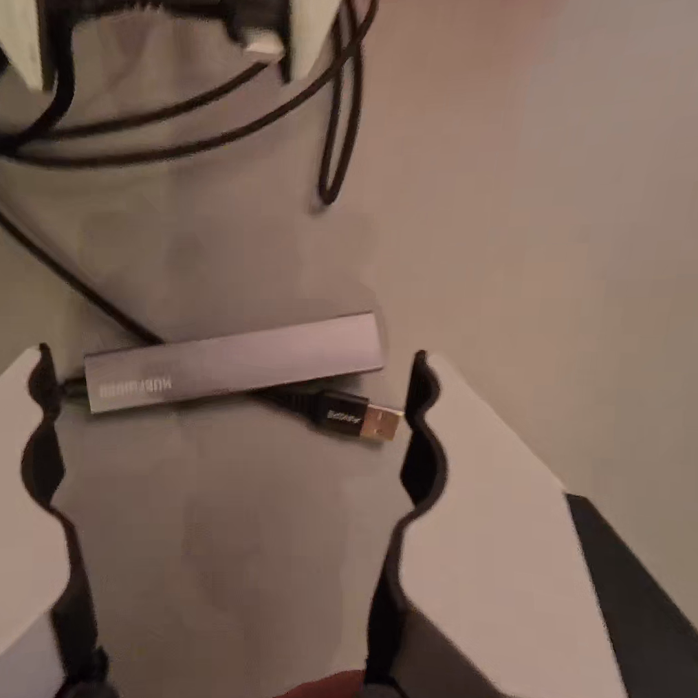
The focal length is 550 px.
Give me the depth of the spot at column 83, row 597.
Roughly 6 cm.
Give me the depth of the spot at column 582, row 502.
Roughly 9 cm.
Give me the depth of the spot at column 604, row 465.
Roughly 23 cm.
